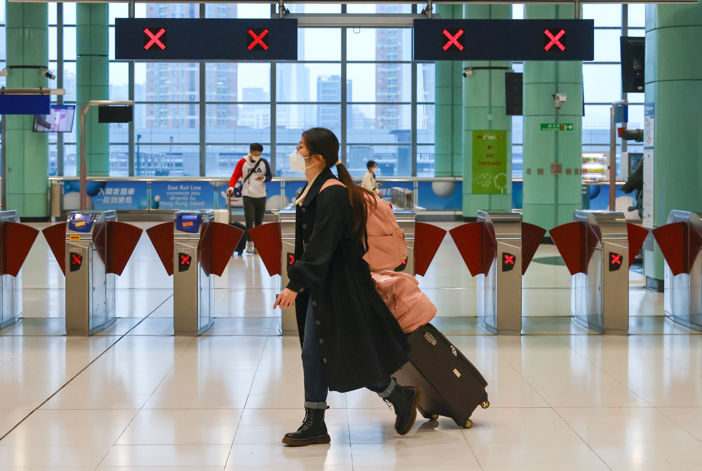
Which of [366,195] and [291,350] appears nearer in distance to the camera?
[366,195]

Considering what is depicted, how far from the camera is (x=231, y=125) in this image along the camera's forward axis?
21.6 meters

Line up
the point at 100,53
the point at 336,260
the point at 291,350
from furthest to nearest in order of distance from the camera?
the point at 100,53, the point at 291,350, the point at 336,260

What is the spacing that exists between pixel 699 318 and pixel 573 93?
755 cm

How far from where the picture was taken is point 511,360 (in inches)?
207

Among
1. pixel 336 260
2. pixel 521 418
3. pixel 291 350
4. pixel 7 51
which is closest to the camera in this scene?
pixel 336 260

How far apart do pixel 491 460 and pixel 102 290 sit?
404cm

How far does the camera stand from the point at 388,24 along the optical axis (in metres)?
7.43

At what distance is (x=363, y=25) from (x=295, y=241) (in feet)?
14.9

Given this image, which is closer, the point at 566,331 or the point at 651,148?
the point at 566,331

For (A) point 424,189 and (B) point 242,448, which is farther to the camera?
(A) point 424,189

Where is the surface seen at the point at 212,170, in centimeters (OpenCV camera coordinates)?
(-404, -189, 2181)

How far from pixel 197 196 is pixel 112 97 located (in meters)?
4.29

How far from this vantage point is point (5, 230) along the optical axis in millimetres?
6422

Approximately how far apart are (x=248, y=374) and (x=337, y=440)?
1.37 m

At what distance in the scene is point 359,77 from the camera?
21.6 metres

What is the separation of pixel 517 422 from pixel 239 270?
6.46m

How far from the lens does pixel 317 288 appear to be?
3297 mm

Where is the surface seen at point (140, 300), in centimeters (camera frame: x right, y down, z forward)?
(-215, 67, 764)

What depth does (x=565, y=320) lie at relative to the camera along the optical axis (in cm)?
668

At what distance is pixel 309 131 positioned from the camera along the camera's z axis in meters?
3.45

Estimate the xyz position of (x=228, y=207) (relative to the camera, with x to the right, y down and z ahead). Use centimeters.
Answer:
(-203, -46, 1236)

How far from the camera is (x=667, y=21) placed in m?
7.99
